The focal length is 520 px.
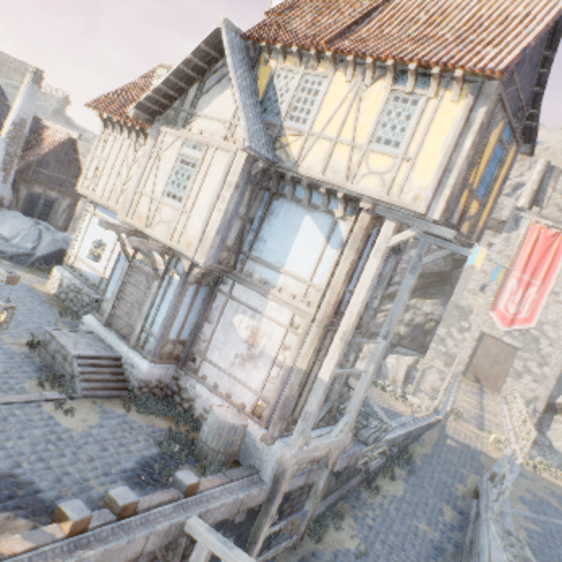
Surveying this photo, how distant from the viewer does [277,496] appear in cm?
1222

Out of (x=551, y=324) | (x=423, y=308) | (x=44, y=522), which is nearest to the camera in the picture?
(x=44, y=522)

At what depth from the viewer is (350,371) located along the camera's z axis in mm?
13214

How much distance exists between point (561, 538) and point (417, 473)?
4974 mm

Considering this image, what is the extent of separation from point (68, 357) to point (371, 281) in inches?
299

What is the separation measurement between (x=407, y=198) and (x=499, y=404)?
31.3 m

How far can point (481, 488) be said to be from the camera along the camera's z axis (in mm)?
19365

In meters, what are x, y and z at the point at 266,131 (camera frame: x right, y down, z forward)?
(-0.40, -3.78, 12.80)

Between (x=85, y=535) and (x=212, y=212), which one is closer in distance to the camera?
(x=85, y=535)

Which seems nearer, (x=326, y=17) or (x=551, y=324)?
(x=326, y=17)

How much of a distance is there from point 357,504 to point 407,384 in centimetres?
2894

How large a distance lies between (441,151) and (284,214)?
412 cm

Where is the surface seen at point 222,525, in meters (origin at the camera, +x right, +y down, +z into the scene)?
(-1.29, 5.15, 11.35)

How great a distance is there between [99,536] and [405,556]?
11167 mm

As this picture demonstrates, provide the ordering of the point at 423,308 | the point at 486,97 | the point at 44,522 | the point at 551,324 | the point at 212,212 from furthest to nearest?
1. the point at 423,308
2. the point at 551,324
3. the point at 212,212
4. the point at 486,97
5. the point at 44,522

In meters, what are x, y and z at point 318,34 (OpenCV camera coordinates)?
(0.88, -6.02, 12.31)

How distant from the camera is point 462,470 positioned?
22511 millimetres

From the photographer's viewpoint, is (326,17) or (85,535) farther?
(326,17)

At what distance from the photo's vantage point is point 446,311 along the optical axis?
44.5 m

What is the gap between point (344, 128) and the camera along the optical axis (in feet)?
39.4

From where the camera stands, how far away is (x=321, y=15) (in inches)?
535

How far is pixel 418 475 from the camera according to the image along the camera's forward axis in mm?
20912

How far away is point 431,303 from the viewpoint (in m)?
46.2
